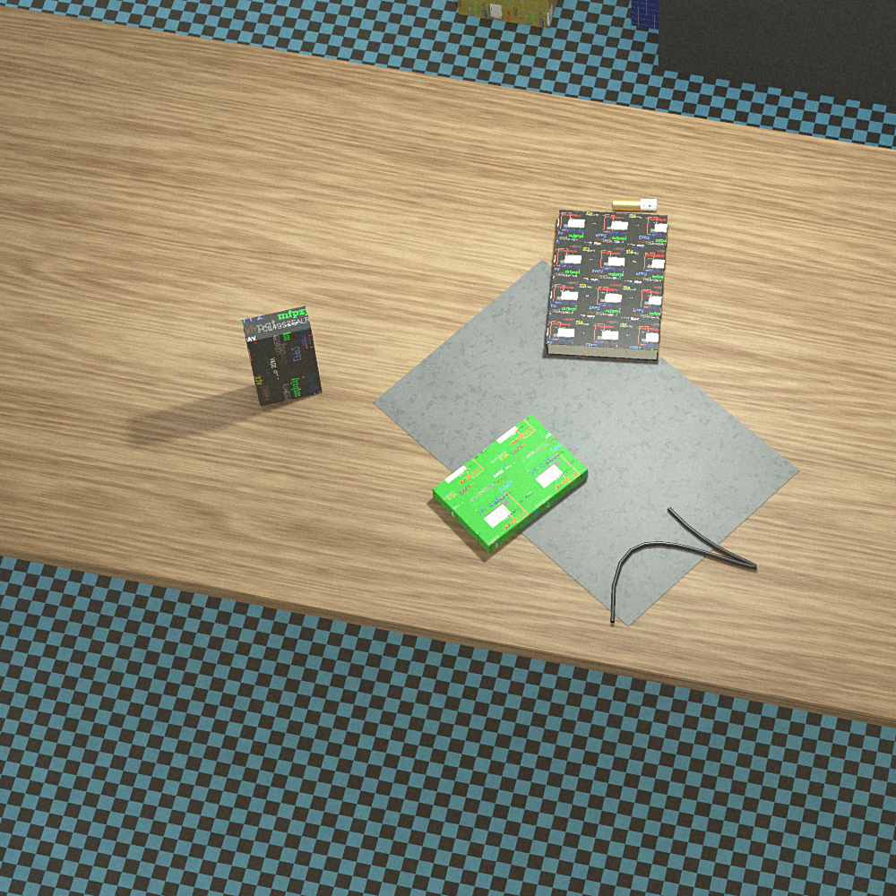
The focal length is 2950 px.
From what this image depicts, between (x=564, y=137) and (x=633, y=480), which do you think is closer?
(x=633, y=480)

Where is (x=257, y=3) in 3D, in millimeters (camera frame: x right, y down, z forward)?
(-371, -867, 5754)

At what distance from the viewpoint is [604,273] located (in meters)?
4.35

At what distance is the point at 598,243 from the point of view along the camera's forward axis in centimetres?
437.6

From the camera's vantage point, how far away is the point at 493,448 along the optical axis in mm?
4220

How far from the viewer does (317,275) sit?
441.2cm

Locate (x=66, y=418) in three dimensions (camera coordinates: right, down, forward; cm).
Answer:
(-55.6, -4.3, 430.9)

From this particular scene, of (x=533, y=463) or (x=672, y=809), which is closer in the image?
(x=533, y=463)

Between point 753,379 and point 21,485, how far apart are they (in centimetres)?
107.1

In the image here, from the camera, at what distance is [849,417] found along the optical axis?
4240 mm

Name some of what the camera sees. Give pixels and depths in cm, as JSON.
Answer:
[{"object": "battery", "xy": [634, 204], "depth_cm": 442.5}, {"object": "book", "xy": [607, 285], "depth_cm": 433.8}]

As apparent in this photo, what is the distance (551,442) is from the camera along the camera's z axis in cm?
422.0

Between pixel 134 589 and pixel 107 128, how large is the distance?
92.3cm

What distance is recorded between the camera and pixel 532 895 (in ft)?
15.75

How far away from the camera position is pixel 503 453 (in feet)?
13.83

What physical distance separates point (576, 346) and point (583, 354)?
0.02 metres

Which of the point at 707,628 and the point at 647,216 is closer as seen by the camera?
the point at 707,628

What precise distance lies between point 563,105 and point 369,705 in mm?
1103
